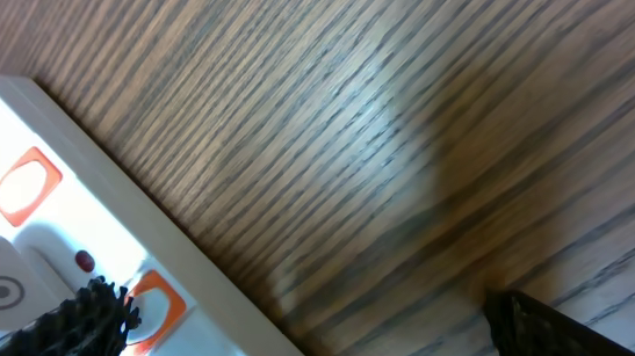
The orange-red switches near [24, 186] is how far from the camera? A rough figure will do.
approximately 0.11 meters

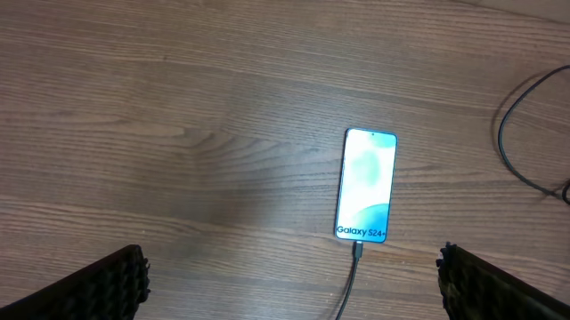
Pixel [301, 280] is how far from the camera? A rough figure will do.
approximately 0.41 meters

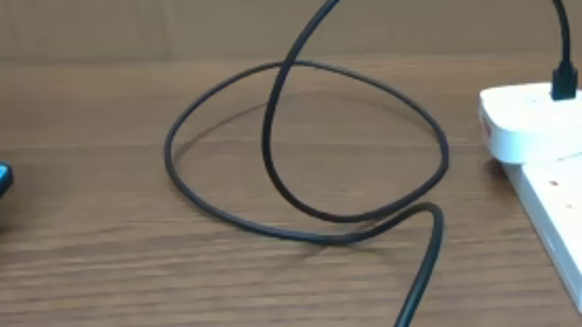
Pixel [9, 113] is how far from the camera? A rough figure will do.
approximately 0.57 meters

